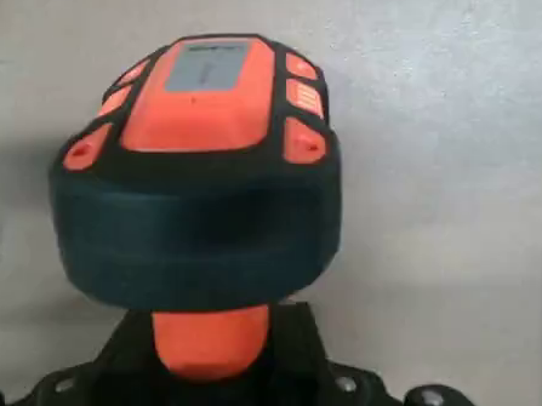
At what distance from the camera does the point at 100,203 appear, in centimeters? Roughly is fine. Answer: 8 cm
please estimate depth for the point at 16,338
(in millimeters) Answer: 200 mm
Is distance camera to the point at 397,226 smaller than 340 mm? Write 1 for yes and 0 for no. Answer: 1
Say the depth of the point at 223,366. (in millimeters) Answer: 111 mm
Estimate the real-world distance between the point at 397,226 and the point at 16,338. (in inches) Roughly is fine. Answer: 7 in
